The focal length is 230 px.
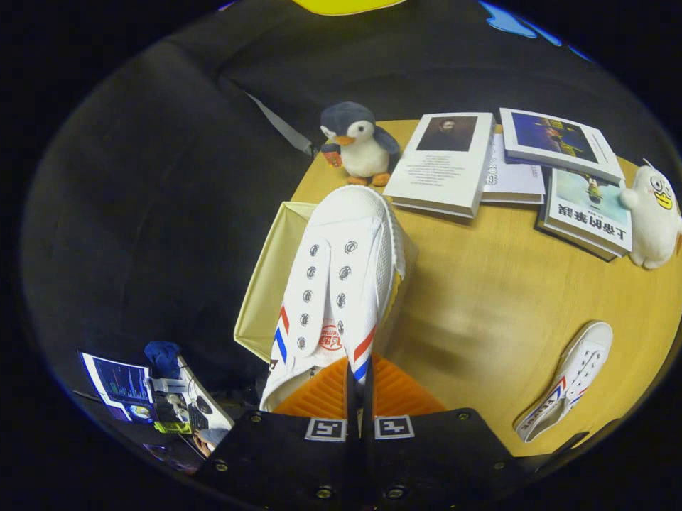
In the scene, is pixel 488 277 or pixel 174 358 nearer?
pixel 488 277

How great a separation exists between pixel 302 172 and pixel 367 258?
111.0cm

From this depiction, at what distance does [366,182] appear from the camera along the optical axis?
1.712 ft

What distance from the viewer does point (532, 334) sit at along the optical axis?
245 millimetres

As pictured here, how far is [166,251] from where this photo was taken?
2.344ft

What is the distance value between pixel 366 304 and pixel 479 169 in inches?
12.85

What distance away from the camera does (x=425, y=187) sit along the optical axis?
35.3 centimetres

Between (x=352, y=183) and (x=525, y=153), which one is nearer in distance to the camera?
(x=525, y=153)

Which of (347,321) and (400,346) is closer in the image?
(347,321)

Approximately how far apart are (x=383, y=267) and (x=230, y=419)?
86.3cm

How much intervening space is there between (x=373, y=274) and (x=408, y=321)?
0.28m

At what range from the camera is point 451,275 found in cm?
35.7

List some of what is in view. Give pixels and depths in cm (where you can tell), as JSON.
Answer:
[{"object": "white canvas sneaker", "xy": [335, 284], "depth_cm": 14.2}, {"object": "round wooden table", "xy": [481, 298], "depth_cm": 31.5}, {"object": "beige storage box", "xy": [264, 284], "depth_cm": 36.6}, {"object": "plush penguin", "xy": [356, 145], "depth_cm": 39.9}, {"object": "white plush duck", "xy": [655, 216]}]

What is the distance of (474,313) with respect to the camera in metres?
0.31

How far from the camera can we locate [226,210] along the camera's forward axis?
0.88 m

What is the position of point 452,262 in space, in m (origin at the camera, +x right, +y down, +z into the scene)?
(0.188, 0.012, 0.364)

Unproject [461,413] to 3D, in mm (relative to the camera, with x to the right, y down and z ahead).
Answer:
(43, 67, 58)

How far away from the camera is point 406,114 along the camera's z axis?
1.959ft
